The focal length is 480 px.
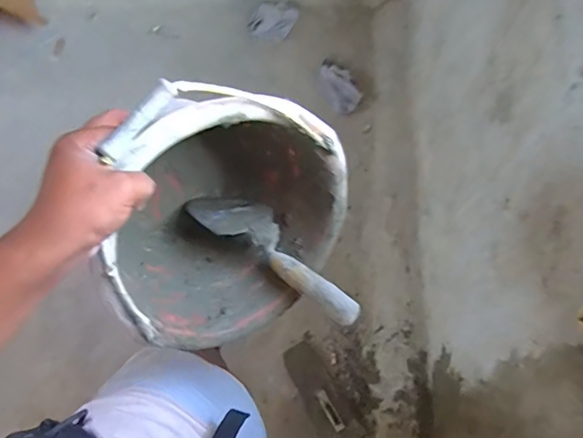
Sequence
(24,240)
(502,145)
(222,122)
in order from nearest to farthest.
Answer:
(24,240) < (222,122) < (502,145)

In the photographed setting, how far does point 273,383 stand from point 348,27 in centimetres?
121.8

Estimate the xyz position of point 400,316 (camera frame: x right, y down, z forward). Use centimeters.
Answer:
(30.5, 27.3, 135.1)

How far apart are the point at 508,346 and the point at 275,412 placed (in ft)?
2.37

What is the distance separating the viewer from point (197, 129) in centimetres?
42.1

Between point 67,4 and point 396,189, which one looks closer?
point 396,189

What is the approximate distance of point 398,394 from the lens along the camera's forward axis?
4.188 ft

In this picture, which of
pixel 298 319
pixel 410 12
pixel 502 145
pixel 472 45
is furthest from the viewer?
pixel 410 12

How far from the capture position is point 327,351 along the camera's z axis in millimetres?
1356

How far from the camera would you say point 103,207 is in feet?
1.19

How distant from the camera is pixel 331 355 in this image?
1.35 meters

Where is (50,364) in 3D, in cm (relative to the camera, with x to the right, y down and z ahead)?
(-66.0, 39.8, 133.1)

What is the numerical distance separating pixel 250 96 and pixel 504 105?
58.3cm

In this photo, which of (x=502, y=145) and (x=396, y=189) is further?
(x=396, y=189)

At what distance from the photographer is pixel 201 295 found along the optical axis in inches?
23.53

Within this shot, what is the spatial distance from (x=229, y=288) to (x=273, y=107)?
0.26 meters

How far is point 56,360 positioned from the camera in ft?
4.39

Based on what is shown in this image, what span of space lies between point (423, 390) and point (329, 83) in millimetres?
980

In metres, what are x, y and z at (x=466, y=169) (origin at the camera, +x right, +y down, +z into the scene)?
(0.376, -0.105, 1.029)

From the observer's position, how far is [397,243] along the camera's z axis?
1393 mm

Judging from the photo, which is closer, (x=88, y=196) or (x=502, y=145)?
(x=88, y=196)

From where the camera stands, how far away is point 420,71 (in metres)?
1.44

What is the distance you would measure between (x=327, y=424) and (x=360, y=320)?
0.962 ft
